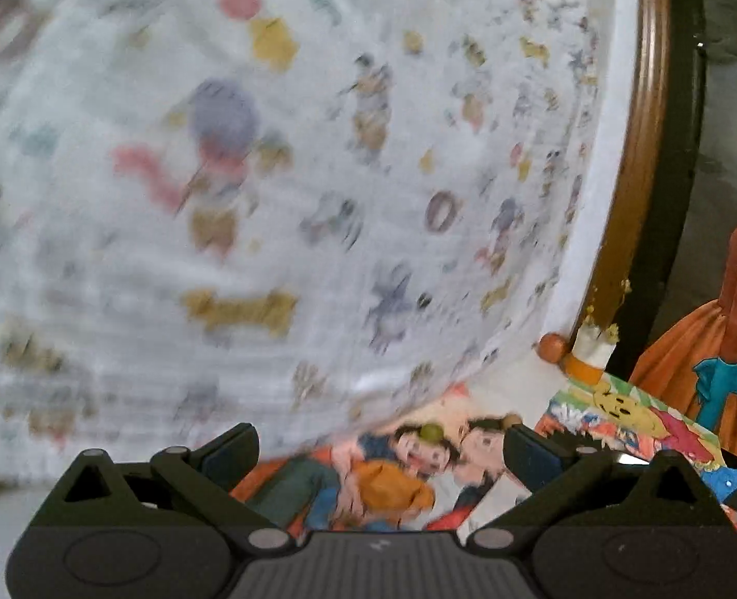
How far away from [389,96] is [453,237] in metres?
0.139

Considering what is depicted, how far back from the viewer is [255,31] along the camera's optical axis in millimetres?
155

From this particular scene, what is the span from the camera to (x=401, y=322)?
1.040 ft

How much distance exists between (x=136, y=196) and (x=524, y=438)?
18.8cm

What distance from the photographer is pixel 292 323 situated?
240 mm

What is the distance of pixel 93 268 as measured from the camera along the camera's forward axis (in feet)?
0.478

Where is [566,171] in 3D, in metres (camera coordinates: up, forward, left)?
(0.211, 0.529, -0.310)

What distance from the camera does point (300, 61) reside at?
0.178 meters

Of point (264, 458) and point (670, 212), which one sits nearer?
point (264, 458)

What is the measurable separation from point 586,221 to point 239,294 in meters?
0.774

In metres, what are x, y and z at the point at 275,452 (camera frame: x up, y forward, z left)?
(-0.118, 0.277, 0.073)

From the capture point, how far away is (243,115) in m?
0.170

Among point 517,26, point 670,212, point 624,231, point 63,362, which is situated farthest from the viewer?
point 670,212

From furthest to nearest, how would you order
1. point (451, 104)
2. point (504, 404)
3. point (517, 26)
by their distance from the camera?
point (504, 404), point (517, 26), point (451, 104)

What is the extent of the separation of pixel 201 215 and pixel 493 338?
44.2 cm

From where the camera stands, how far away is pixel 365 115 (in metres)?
0.220

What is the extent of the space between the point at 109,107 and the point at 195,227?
0.252ft

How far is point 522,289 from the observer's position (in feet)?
1.755

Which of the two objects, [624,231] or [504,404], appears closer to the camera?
[504,404]

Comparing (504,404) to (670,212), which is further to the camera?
(670,212)

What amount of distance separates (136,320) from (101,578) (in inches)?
6.14

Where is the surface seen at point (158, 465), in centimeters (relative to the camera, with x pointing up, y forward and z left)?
(-3.9, 7.6, 5.1)

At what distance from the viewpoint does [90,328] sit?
153 millimetres
